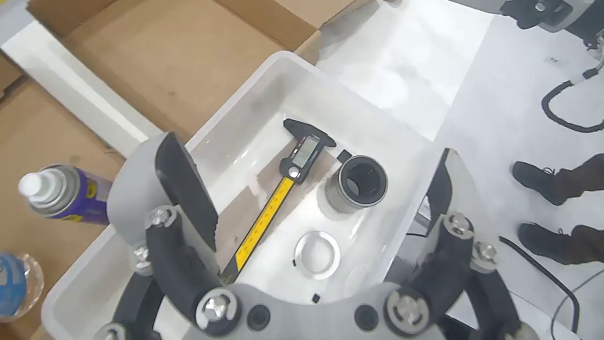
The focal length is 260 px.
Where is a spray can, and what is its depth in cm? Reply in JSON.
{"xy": [63, 192], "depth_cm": 18.7}
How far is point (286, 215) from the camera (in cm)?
29.6
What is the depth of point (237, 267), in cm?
26.4
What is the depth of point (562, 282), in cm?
95.2
